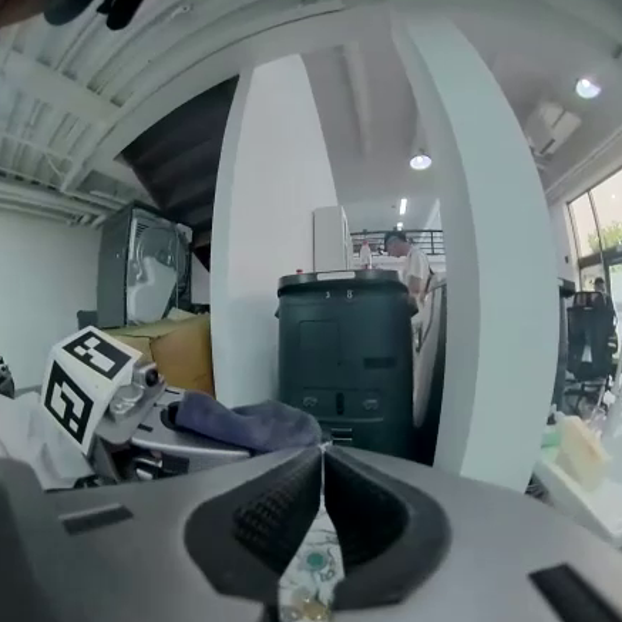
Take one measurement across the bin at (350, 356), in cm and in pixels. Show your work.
True span ~ 50.5 cm
Opposite edges: (277, 363), (411, 364)
Span in the image = sqrt((411 - 277)**2 + (364 - 363)**2) = 134 px
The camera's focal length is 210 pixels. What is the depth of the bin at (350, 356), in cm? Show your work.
Distance = focal length * true span / span in the image = 210 * 50.5 / 134 = 79.1 cm
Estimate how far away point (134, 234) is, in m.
1.025
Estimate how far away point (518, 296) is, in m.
0.338
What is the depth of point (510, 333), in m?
0.350
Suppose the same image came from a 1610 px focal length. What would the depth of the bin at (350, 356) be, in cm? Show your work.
Distance = focal length * true span / span in the image = 1610 * 50.5 / 134 = 606.8 cm
